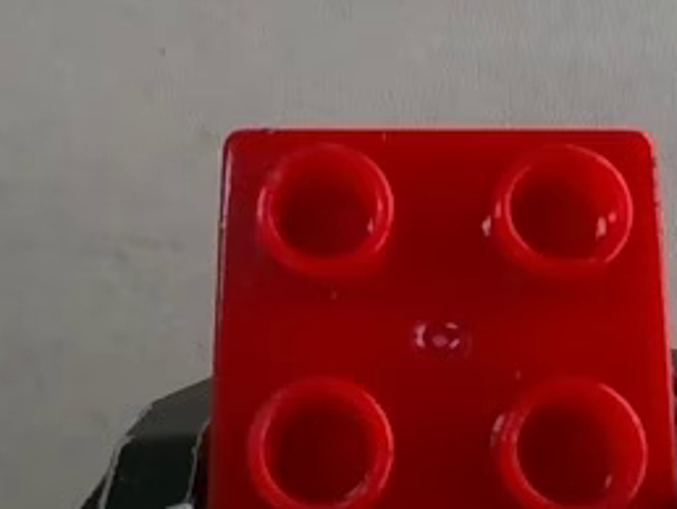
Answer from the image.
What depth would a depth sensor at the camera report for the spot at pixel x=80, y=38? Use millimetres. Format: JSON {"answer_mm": 138}
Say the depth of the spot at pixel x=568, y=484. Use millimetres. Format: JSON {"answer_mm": 70}
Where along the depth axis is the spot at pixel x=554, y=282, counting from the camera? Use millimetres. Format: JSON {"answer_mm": 72}
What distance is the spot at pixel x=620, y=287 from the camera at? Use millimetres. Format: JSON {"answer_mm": 72}
